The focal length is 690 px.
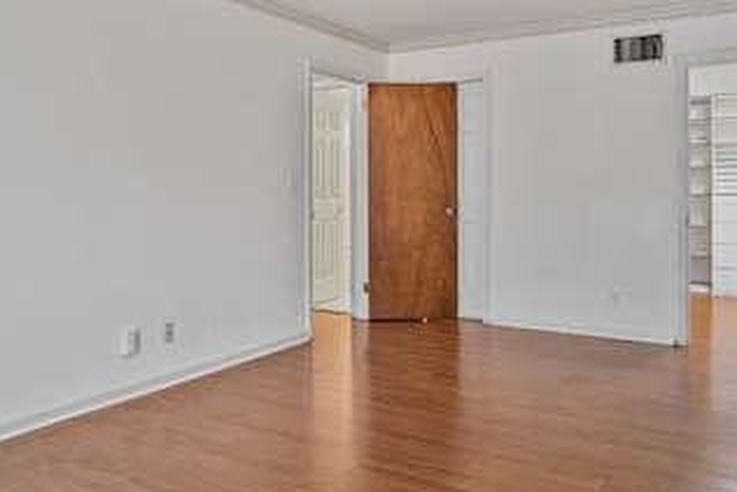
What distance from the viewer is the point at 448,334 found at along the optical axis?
17.7ft

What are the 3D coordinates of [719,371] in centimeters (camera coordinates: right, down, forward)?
(218, 77, 419)

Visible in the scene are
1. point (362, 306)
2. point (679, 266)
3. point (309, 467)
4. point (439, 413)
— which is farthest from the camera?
point (362, 306)

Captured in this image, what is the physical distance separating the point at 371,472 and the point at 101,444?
4.16ft

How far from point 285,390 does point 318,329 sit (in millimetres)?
1700

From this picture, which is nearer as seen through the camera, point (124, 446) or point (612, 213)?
point (124, 446)

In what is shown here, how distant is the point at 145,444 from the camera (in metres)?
3.22

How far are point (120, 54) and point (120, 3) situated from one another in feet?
0.91

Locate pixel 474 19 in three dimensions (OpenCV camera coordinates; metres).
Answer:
(0.81, -1.72, 5.07)

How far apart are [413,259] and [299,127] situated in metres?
1.66

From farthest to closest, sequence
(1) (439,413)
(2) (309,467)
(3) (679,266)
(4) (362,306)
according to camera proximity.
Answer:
(4) (362,306)
(3) (679,266)
(1) (439,413)
(2) (309,467)

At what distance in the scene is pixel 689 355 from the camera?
181 inches

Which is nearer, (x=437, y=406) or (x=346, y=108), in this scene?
(x=437, y=406)

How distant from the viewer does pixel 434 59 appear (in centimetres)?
584

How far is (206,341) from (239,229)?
73 cm

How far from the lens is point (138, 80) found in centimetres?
380

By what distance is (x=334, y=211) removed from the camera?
273 inches

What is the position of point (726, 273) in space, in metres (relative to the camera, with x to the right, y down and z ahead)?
(3.75, 0.28, 7.01)

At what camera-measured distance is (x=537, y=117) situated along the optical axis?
17.5 ft

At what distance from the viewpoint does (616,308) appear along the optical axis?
16.7 ft

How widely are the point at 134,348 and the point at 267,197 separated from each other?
1363mm

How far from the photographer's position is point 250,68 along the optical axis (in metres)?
4.54

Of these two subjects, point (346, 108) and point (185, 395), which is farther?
point (346, 108)
